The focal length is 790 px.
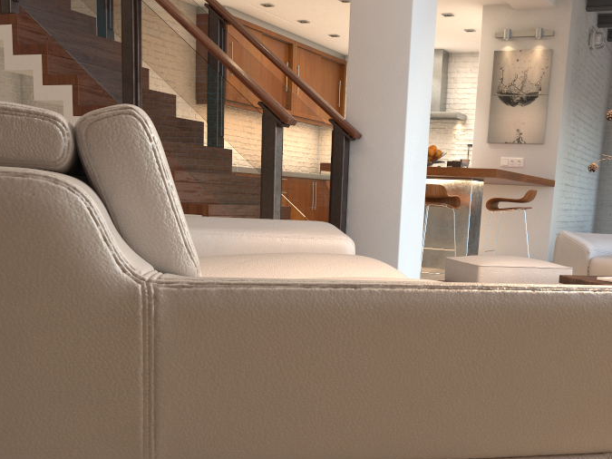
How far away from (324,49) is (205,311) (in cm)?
1190

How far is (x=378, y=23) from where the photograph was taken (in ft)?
17.8

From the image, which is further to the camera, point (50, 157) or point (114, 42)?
point (114, 42)

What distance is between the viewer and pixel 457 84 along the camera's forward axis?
485 inches

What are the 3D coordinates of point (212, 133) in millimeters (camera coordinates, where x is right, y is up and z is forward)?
(-550, 554, 4935)

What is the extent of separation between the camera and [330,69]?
12.9 meters

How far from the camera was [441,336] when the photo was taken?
3.45 ft

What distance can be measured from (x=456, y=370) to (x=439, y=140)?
1165 cm

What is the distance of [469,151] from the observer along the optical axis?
1223 centimetres

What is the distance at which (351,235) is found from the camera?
18.2 ft

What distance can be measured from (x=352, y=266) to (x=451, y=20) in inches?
332

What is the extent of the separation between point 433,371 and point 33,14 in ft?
16.9

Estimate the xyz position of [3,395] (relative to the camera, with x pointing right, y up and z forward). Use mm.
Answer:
(-358, -196, 946)

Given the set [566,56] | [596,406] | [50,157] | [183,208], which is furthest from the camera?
[566,56]

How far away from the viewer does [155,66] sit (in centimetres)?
512

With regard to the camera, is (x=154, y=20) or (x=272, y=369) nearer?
(x=272, y=369)

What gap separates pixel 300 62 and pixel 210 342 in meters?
11.2

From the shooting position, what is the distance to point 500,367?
1072mm

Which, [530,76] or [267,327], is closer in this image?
[267,327]

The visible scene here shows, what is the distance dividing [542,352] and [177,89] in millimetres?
4228

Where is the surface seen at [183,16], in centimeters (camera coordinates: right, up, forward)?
(-71, 123, 501)

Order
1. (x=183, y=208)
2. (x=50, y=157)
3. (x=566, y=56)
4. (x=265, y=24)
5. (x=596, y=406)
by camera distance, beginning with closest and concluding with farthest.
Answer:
1. (x=596, y=406)
2. (x=50, y=157)
3. (x=183, y=208)
4. (x=566, y=56)
5. (x=265, y=24)

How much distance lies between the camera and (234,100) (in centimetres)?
485
